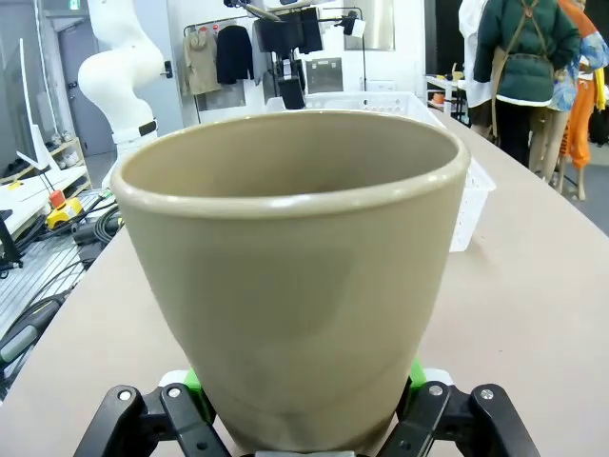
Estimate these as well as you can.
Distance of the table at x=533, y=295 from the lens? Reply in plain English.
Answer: The camera is 242 mm from the table at x=533, y=295.
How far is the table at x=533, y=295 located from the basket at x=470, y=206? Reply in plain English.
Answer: My estimate is 93 mm.
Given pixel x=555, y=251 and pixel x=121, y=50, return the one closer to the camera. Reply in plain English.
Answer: Pretty sure it's pixel x=555, y=251.
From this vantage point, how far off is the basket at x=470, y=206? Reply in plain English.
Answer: 259 mm or so.
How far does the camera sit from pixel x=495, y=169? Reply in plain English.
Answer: Somewhere near 463 mm.
